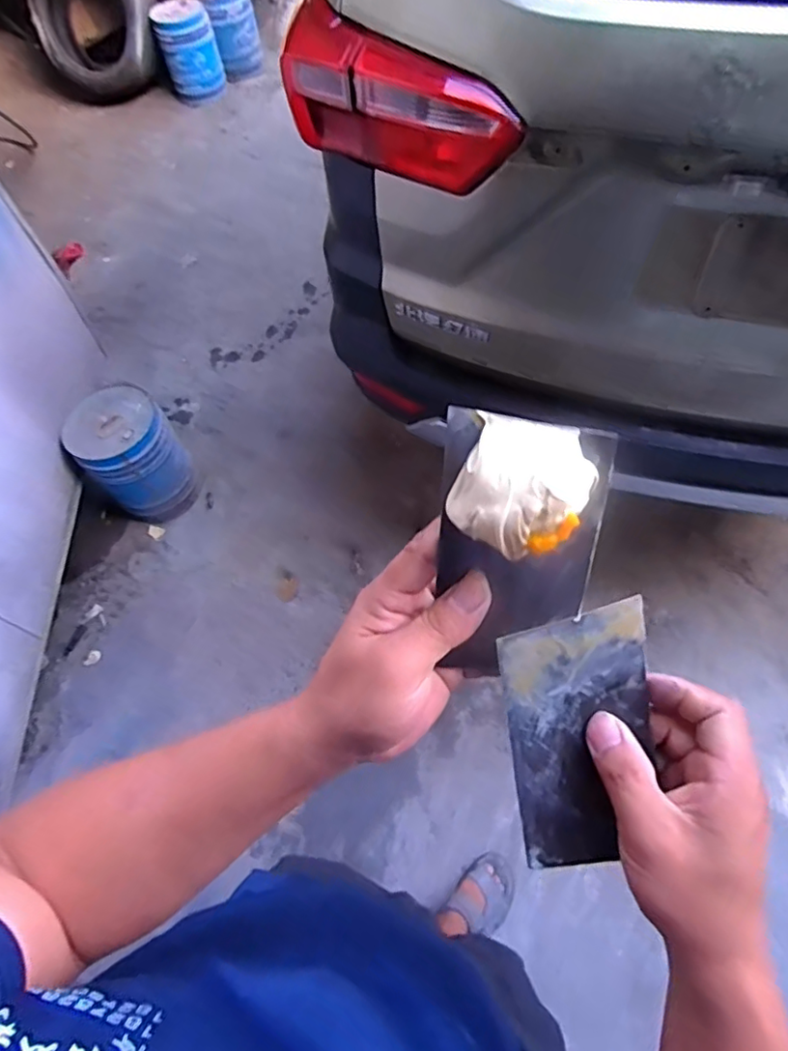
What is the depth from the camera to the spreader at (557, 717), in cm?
30.2
